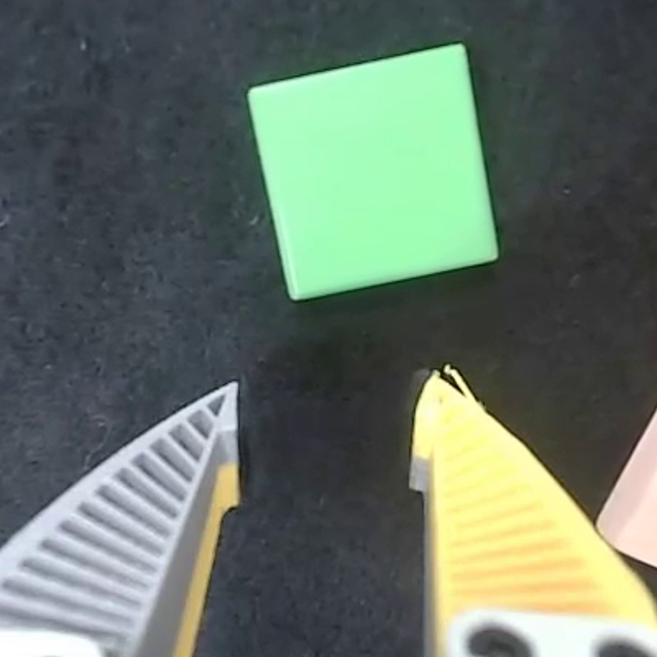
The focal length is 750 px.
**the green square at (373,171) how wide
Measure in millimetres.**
35 millimetres

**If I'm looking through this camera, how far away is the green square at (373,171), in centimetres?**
12.0 centimetres

